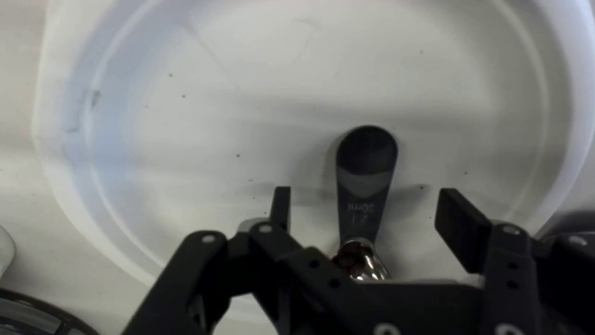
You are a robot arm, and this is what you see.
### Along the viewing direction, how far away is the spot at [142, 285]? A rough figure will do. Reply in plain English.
The spot at [142, 285] is at a depth of 21cm.

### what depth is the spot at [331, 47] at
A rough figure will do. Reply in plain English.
The distance between the lens and the spot at [331, 47] is 13cm.

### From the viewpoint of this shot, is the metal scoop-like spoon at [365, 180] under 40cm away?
Yep

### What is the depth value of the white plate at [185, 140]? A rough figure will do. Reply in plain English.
The white plate at [185, 140] has a depth from the camera of 16cm.

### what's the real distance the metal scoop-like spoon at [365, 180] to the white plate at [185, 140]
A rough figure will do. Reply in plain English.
The Euclidean distance from the metal scoop-like spoon at [365, 180] to the white plate at [185, 140] measures 9cm.

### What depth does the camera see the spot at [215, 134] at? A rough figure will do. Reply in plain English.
Looking through the camera, the spot at [215, 134] is about 15cm away.

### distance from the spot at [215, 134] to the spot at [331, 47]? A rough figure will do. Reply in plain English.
The spot at [331, 47] lies at a distance from the spot at [215, 134] of about 6cm.

